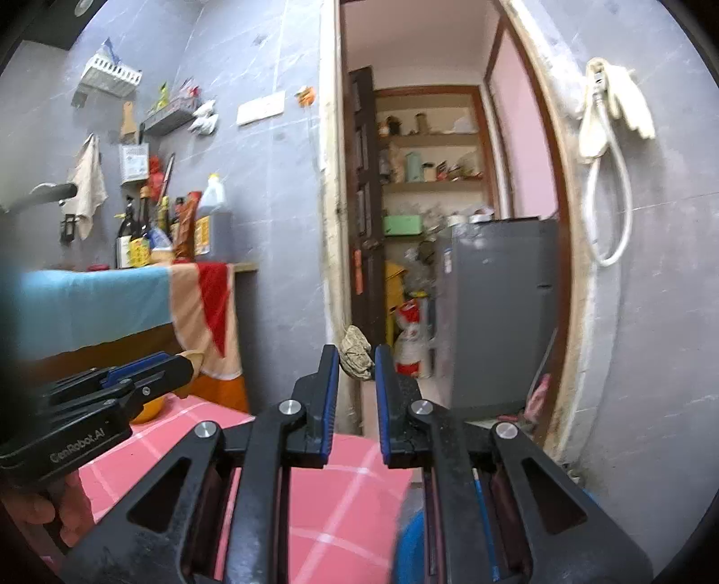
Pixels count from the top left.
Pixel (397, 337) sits 165.0 centimetres from the camera.
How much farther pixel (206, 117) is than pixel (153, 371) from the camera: 60.9 centimetres.
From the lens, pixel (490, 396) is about 100.7 centimetres away.
